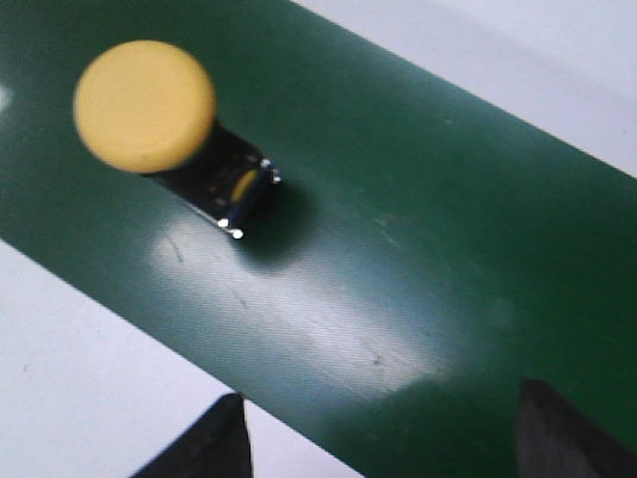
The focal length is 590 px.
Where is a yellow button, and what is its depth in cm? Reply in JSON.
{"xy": [143, 101], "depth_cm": 13.8}
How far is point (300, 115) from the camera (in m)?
0.238
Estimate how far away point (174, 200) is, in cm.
23.3
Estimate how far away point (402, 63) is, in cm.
24.0
